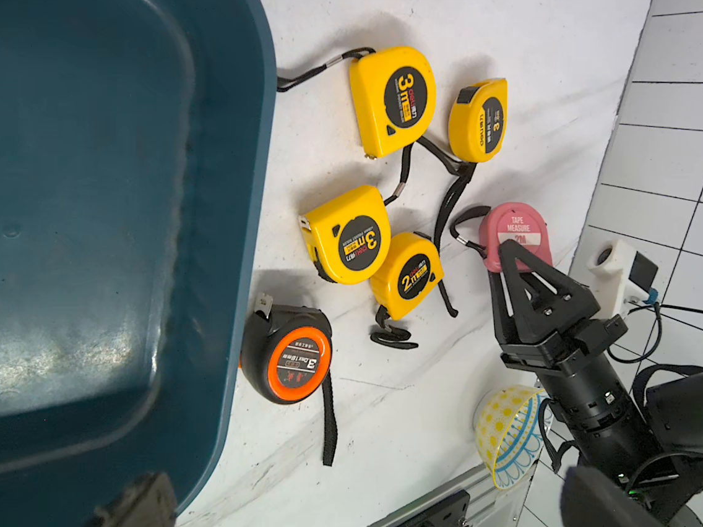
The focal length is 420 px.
> Give the depth of the point at x=230, y=252 relative to the camera. Answer in centimeters.
Approx. 18.7 cm
> How far does the camera sit from the point at x=637, y=218? Answer in centimeters.
Approx. 56.6 cm
> the depth at the point at x=150, y=255? Answer in centimeters.
Approx. 21.8 cm
> What's the depth of the point at x=418, y=259 in this frame? Answer in centimeters.
Approx. 31.8 cm
> Estimate how far the point at x=150, y=255 lies from the point at x=418, y=259 in the physical scene. Answer in centimeters.
Approx. 18.5 cm
> How far back from the lens is the point at x=132, y=339? Answer in centimeters.
Approx. 22.8 cm
> Which one is deeper in the image, the point at x=430, y=405 or the point at x=327, y=183?
The point at x=430, y=405
